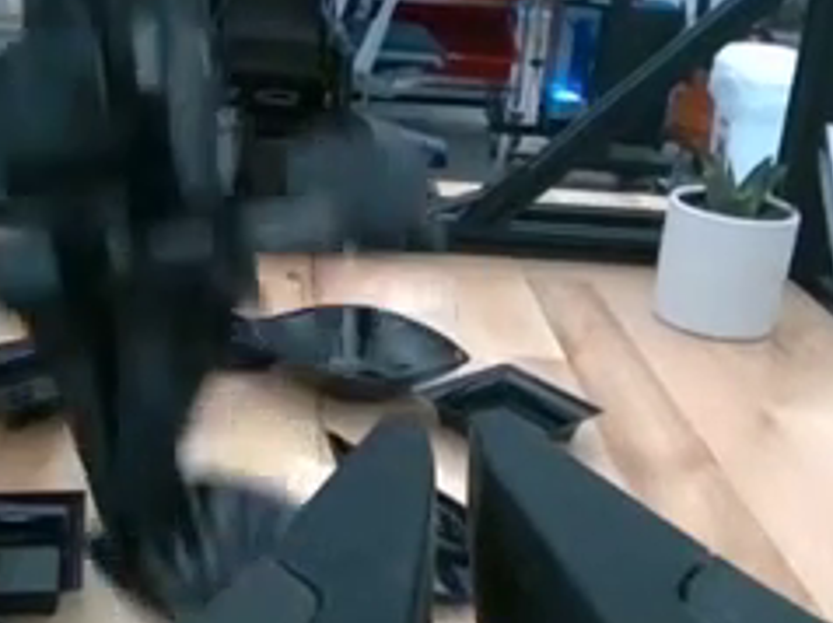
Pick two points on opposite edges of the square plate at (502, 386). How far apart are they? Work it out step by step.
True size ≈ 8.6 cm
Opposite edges: (421, 392), (599, 411)
Size in pixels = sqrt((599 - 421)^2 + (411 - 392)^2) = 179 px
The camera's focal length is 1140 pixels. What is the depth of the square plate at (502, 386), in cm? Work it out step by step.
Distance = focal length * true size / size in pixels = 1140 * 8.6 / 179 = 54.8 cm
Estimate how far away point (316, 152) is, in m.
0.29
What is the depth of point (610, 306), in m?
0.71
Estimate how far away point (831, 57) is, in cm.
74.3
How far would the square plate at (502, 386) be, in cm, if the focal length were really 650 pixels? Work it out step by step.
Distance = focal length * true size / size in pixels = 650 * 8.6 / 179 = 31.2 cm
